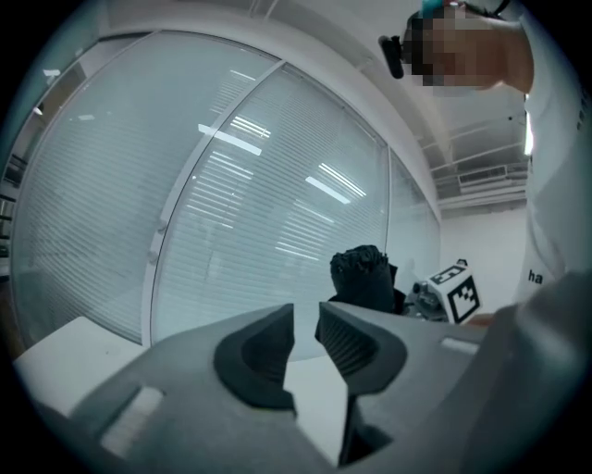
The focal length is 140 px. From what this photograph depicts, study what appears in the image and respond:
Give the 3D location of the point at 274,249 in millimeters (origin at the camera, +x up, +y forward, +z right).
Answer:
(-51, 530, -95)

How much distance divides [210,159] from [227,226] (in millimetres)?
257

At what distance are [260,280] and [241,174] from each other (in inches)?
15.99

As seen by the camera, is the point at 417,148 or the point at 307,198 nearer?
the point at 307,198

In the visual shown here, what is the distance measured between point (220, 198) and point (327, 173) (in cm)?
53.9

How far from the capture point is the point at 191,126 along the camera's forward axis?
0.37 metres

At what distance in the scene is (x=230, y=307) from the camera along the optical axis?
0.43 m

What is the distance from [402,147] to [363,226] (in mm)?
1481

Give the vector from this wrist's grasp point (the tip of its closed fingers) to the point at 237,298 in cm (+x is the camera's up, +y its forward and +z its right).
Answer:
(-16.7, 33.7, -22.6)

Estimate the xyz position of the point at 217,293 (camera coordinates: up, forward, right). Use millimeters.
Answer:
(-192, 416, -275)

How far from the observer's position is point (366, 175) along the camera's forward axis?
0.89 m

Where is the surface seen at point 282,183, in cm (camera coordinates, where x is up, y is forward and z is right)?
(22.2, 56.6, -6.9)

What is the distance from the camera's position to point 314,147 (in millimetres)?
671

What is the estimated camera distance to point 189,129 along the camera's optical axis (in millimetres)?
367

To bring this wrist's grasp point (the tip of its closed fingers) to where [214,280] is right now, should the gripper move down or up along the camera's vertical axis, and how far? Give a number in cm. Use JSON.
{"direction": "down", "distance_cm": 9.3}

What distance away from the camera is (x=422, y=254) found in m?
1.43

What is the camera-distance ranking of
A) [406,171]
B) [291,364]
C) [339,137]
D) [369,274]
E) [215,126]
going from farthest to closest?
[406,171]
[339,137]
[291,364]
[215,126]
[369,274]

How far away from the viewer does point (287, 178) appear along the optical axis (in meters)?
0.58

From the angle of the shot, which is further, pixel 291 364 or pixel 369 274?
pixel 291 364

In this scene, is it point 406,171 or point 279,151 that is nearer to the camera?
point 279,151

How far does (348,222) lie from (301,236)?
0.31m

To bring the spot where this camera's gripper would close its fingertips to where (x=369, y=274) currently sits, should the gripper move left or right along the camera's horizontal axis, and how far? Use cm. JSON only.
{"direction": "right", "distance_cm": 8.0}

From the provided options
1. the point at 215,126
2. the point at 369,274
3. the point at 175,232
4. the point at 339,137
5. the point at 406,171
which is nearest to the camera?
the point at 369,274

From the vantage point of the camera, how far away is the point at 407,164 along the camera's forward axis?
4.400 feet

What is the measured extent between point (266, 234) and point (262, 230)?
2.3cm

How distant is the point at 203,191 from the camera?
41.2cm

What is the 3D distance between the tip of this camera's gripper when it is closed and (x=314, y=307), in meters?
0.57
